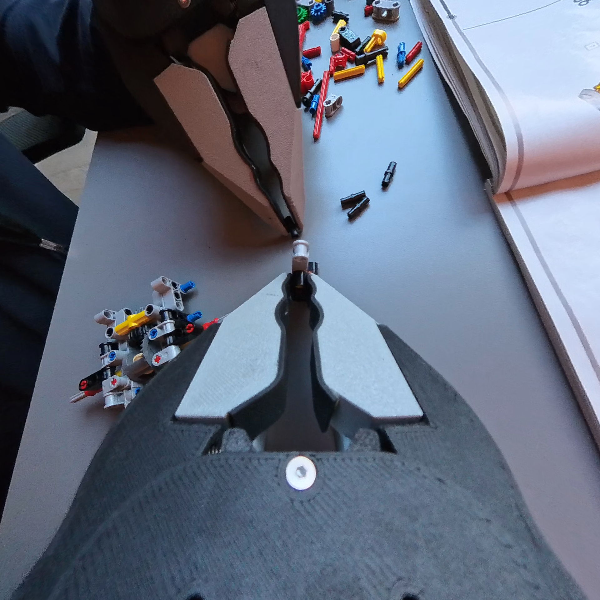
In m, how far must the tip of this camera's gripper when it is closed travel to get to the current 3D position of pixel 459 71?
0.167

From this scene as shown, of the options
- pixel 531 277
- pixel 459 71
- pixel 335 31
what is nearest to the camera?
pixel 531 277

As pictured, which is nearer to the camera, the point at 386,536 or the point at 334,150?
the point at 386,536

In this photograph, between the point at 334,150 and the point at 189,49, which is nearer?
the point at 189,49

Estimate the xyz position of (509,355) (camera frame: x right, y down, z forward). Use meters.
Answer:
(0.100, 0.027, 0.121)

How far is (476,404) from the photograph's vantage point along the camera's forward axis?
0.119 metres

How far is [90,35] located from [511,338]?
14.68 inches

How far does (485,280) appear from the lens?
0.435 ft

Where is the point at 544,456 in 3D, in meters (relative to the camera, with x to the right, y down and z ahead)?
(0.105, 0.067, 0.108)

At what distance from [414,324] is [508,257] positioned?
0.060 metres

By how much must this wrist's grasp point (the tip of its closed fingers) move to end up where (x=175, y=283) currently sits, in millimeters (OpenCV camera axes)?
(-84, 3, 19)

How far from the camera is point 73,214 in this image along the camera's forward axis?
0.272 m

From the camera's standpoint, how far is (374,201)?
0.162 m

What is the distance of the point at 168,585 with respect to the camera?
0.122 ft

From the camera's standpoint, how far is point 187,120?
0.440 feet

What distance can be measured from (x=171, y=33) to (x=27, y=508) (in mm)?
296

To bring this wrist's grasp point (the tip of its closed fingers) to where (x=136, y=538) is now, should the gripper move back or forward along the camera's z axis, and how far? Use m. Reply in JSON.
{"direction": "back", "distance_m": 0.111}

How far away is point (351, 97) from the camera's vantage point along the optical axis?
0.191 meters

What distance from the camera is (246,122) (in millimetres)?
224

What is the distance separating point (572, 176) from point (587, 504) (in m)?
0.149

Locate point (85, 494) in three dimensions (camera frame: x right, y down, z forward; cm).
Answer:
(-4.2, 3.8, 5.0)

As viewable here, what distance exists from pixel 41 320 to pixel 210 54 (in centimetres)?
24.3

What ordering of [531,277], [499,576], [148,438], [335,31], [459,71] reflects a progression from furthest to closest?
1. [335,31]
2. [459,71]
3. [531,277]
4. [148,438]
5. [499,576]

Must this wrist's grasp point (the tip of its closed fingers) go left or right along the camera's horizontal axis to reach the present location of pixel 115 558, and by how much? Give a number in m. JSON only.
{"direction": "left", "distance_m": 0.028}

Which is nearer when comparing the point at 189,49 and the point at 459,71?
the point at 189,49

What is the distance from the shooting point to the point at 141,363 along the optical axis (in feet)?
0.487

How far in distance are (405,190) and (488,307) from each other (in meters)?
0.084
